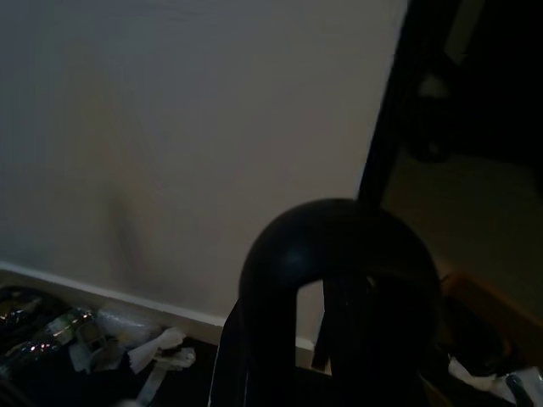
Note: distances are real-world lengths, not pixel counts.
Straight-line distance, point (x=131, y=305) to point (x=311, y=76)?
55.7 cm
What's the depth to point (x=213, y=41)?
33.5 cm
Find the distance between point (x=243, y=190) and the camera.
43.9 cm
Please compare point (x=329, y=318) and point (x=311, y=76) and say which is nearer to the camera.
point (x=329, y=318)
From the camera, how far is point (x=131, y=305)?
66.5 cm
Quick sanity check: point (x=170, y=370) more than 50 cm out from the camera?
yes
